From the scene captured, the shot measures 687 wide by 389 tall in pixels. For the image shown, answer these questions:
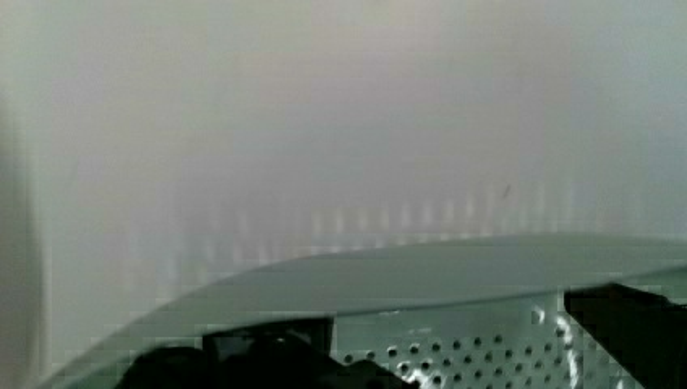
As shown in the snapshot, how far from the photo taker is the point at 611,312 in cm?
14.5

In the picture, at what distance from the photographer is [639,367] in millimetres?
130

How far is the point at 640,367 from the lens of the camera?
0.424 ft
